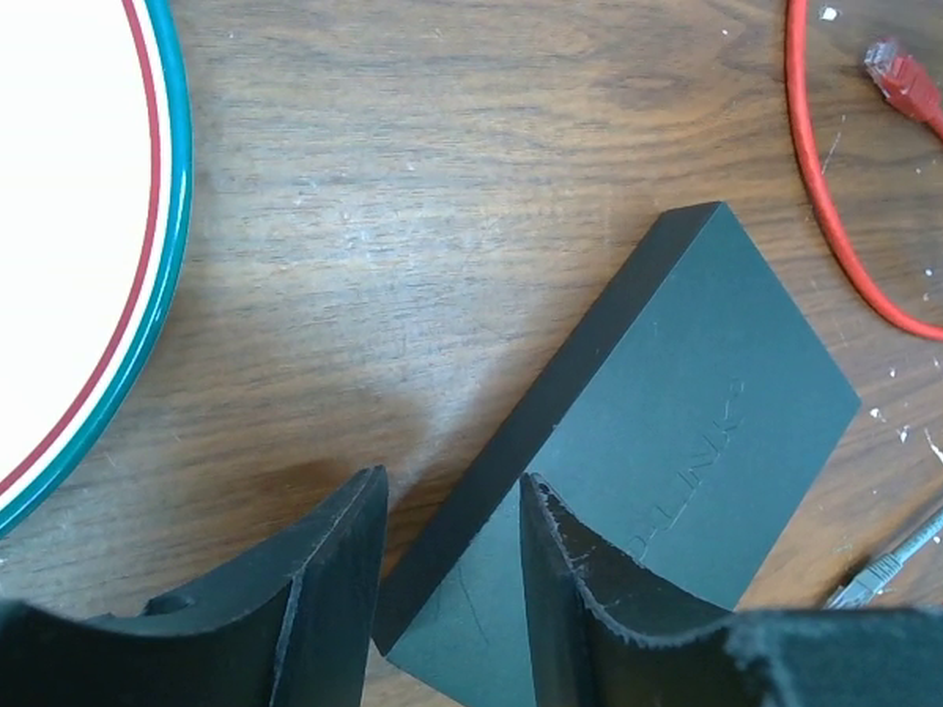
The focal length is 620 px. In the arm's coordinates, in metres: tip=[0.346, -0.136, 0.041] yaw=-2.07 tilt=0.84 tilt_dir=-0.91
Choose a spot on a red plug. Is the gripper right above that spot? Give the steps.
Red plug: at (896, 71)
Going straight down, the gripper lands at: (414, 459)
Error right in the picture ≈ 0.201 m
Error up in the picture ≈ 0.139 m
Picture right, in the arm's axes = (cos(yaw), sin(yaw)) = (cos(-2.07), sin(-2.07)) = (-0.479, -0.878)
Picture up, in the arm's axes = (-sin(yaw), cos(yaw)) = (0.878, -0.479)
Move = error right × picture right + error up × picture up = 0.201 × (-0.479, -0.878) + 0.139 × (0.878, -0.479) = (0.026, -0.243) m
Target = tip + move = (0.346, -0.136) + (0.026, -0.243) = (0.372, -0.379) m
Length of the move = √(0.026² + (-0.243)²) = 0.244 m
Lined up (within 0.02 m)? 0.244 ≥ 0.02, so no
